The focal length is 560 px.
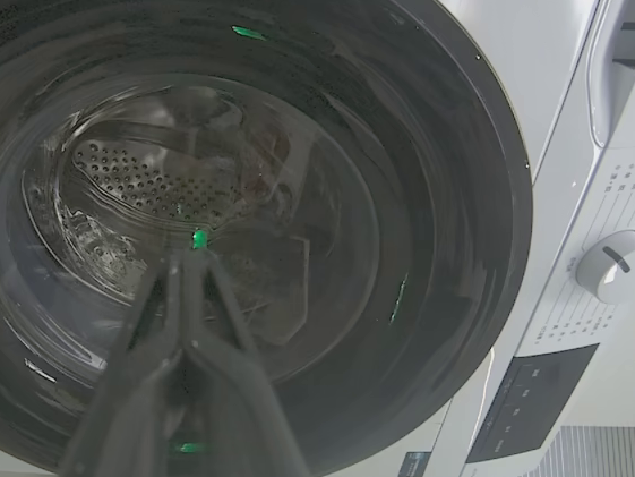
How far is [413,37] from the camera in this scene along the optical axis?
0.34 meters

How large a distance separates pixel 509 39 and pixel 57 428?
473mm

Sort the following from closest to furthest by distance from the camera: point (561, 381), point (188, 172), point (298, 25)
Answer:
point (298, 25), point (188, 172), point (561, 381)

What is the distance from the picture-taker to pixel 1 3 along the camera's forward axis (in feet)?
0.93

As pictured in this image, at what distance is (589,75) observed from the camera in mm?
427

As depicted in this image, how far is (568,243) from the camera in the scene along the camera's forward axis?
0.51 metres

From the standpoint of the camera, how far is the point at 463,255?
0.43 meters

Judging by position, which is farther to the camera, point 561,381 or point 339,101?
point 561,381

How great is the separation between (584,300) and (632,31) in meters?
0.24

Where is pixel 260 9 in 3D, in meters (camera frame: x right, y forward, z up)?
(-0.032, 0.317, 0.132)

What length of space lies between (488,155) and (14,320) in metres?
0.39

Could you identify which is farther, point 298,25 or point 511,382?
point 511,382

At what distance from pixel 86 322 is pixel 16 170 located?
0.18m

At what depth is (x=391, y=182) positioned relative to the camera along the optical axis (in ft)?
1.31

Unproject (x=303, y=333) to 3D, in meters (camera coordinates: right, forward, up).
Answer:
(-0.013, 0.500, -0.084)

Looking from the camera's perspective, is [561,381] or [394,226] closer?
[394,226]

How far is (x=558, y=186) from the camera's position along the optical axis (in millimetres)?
476

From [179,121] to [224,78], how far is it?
0.08 m

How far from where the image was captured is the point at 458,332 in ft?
1.52

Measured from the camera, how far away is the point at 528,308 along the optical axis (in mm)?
543

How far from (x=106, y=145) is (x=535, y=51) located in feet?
1.03

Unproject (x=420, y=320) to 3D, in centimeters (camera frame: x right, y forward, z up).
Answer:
(7.7, 45.9, -6.4)

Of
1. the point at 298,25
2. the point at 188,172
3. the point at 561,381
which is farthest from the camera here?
the point at 561,381
